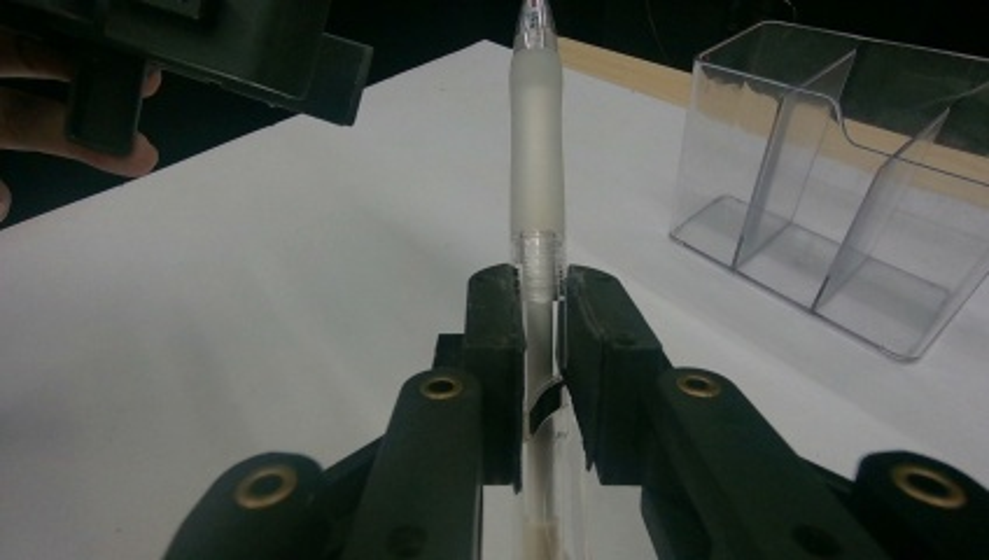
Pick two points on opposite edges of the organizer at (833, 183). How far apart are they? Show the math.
True size ≈ 12.1 cm
Edges: (815, 312), (864, 39)
Size in the image = sqrt((864 - 815)^2 + (312 - 39)^2) = 277 px
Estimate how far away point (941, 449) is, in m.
0.189
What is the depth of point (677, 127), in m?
0.375
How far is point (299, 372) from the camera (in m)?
0.246
